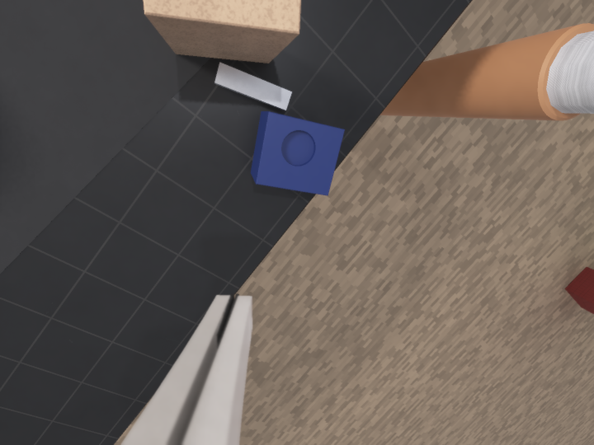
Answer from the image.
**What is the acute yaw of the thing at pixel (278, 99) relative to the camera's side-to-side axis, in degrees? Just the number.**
20

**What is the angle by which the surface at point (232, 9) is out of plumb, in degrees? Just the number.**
90

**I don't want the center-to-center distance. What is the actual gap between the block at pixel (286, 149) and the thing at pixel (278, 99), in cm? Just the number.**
0.5

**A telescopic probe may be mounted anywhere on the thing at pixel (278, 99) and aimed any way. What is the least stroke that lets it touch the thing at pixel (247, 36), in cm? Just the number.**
0.4

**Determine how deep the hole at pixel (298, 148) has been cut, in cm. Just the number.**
0.4

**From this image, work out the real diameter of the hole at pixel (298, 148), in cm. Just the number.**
2.8

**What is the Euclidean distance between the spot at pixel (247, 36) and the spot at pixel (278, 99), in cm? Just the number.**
8.7

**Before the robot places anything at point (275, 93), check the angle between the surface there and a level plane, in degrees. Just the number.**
0

